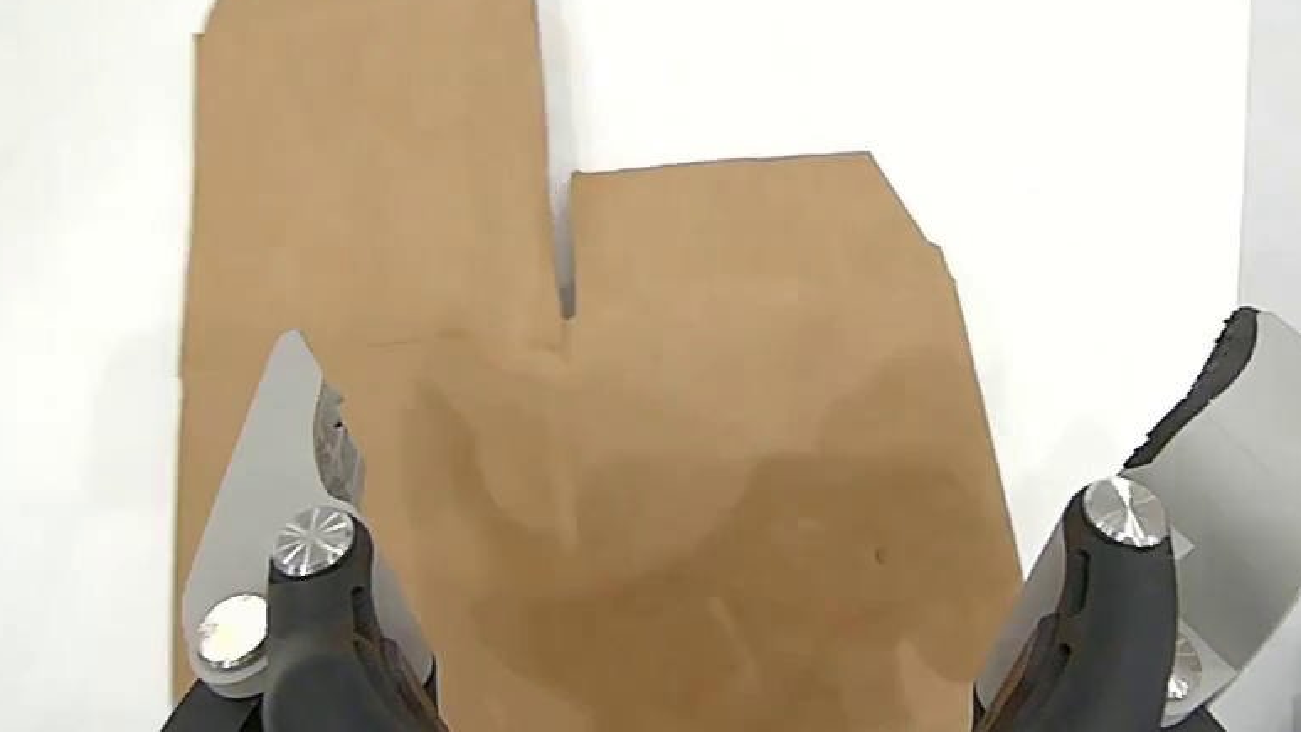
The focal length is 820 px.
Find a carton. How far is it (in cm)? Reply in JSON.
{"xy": [594, 357], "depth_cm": 17.5}
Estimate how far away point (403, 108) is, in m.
0.189
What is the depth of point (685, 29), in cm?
20.3
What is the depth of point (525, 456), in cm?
16.8
